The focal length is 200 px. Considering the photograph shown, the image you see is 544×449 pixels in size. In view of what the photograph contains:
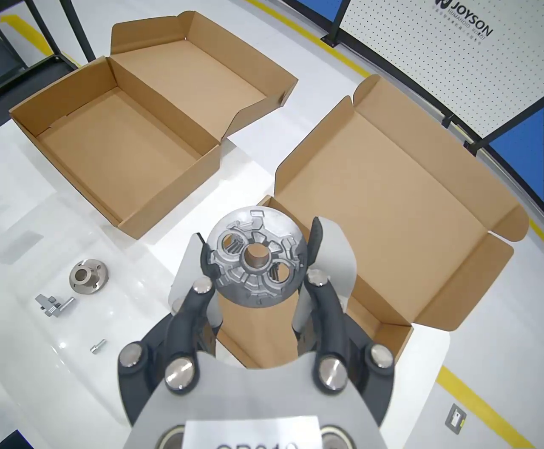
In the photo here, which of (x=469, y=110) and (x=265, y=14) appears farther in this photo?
(x=265, y=14)

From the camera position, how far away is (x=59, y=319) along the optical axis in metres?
0.287

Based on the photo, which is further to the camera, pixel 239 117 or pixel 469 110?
pixel 469 110

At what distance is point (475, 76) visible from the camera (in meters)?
1.075

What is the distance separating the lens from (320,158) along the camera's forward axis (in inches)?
12.89

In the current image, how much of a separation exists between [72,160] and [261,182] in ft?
1.172

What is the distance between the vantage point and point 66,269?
0.310 metres

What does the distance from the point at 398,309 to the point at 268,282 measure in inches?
12.25

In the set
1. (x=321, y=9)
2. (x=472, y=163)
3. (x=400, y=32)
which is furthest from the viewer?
(x=321, y=9)

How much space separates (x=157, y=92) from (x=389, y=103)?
40.2 centimetres

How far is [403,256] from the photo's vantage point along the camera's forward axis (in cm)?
31.9

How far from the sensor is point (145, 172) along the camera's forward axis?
1.248 ft

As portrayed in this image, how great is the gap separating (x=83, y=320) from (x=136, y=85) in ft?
1.428

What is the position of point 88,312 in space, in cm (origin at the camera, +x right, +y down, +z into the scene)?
(-26.8, 13.4, 29.9)

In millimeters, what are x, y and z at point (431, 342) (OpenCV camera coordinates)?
(324, 231, 377)

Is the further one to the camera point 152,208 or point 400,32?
point 400,32

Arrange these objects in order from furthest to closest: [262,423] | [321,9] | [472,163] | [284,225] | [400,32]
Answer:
[321,9] > [400,32] > [472,163] > [284,225] > [262,423]

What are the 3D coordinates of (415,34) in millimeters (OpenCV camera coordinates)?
(910, -1153, 1103)

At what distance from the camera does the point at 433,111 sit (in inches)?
53.26

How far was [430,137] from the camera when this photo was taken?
298 mm

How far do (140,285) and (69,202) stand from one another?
192mm

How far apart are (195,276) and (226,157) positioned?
1.204ft

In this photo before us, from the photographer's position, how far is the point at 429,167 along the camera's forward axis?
1.011 feet
